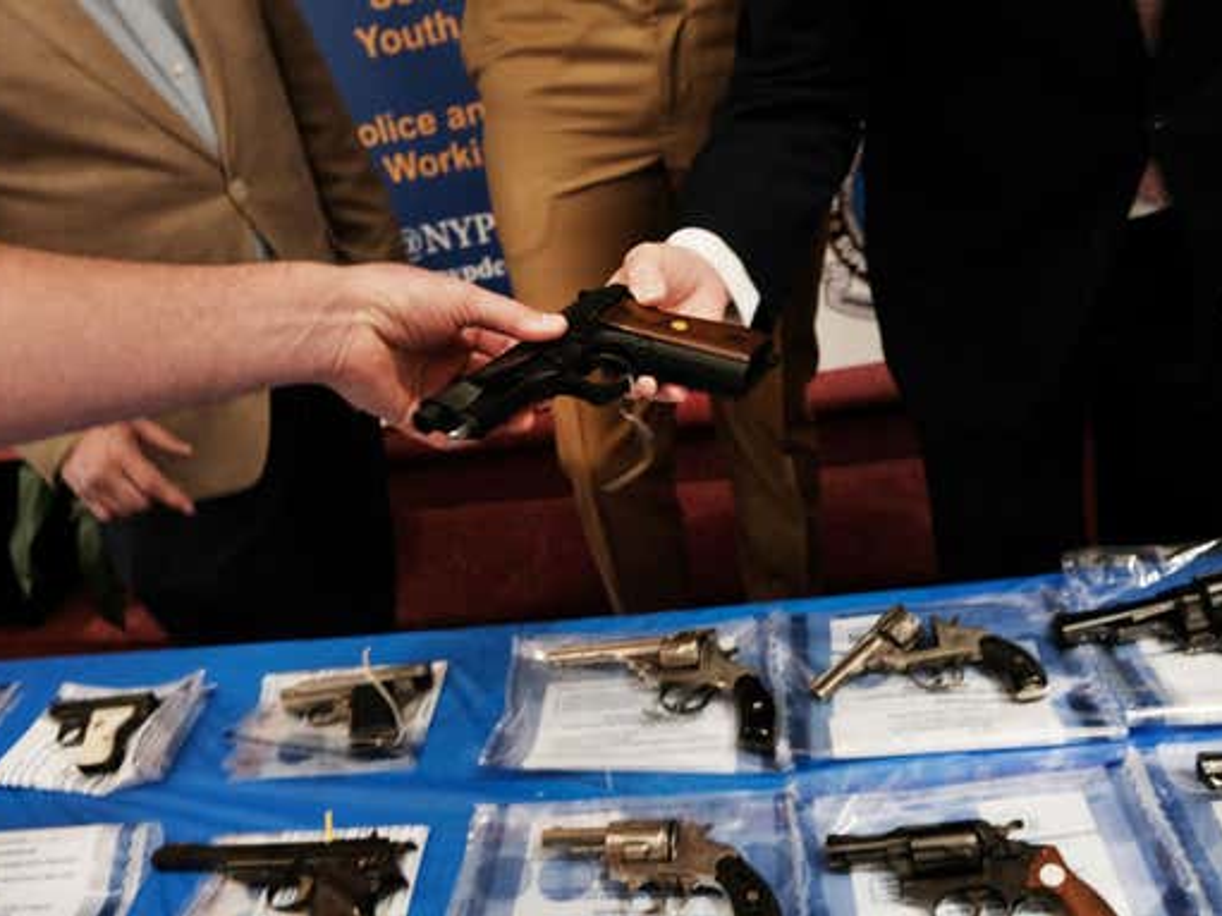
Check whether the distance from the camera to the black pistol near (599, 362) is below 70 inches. yep
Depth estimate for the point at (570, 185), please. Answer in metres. 1.139 metres
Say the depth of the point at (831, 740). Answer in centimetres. 85.1 centimetres
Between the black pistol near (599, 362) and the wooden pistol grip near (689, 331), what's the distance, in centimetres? 5.6 centimetres
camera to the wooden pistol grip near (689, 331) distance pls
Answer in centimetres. 80.8 centimetres
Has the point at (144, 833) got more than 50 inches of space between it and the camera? nope
